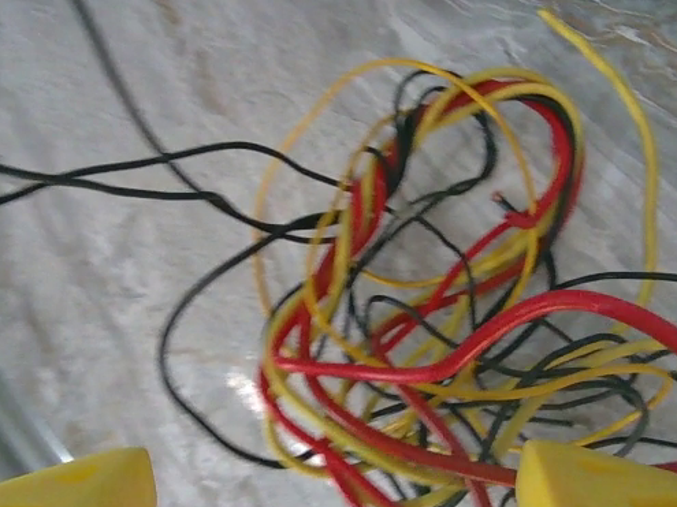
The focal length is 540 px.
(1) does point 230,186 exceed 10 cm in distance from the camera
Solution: yes
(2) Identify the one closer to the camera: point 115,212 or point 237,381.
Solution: Point 237,381, it seems.
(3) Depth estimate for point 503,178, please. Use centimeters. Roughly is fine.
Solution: 18 cm, roughly.
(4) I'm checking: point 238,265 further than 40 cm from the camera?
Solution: no
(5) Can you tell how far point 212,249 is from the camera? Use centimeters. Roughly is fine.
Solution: About 22 cm from the camera.
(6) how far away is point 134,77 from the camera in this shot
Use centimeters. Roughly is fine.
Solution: Roughly 25 cm from the viewpoint.
